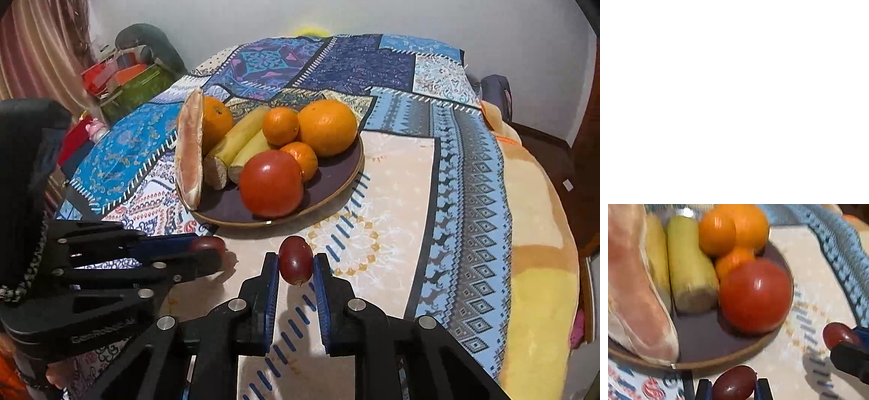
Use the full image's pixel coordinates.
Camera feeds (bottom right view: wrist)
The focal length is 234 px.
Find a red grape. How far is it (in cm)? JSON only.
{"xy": [733, 392], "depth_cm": 12.0}
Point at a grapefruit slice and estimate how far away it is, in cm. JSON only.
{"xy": [624, 280], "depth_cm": 11.8}
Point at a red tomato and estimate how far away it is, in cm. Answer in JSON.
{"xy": [755, 295], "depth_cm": 13.9}
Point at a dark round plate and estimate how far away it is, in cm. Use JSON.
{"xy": [704, 344], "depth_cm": 15.5}
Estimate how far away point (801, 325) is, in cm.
19.6
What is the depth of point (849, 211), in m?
1.705
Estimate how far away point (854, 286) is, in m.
0.239
